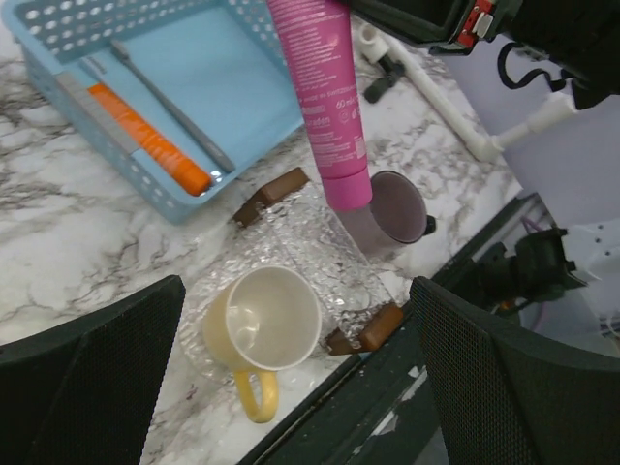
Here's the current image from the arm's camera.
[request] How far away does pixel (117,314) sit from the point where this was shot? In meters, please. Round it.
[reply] about 0.10 meters
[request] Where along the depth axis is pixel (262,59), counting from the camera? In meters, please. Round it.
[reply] about 0.51 meters
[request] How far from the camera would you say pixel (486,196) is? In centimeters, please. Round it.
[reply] about 70 centimeters
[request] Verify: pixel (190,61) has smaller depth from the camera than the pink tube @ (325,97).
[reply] no
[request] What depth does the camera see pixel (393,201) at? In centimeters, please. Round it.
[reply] about 47 centimeters
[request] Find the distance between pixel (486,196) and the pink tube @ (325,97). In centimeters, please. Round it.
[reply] about 60 centimeters
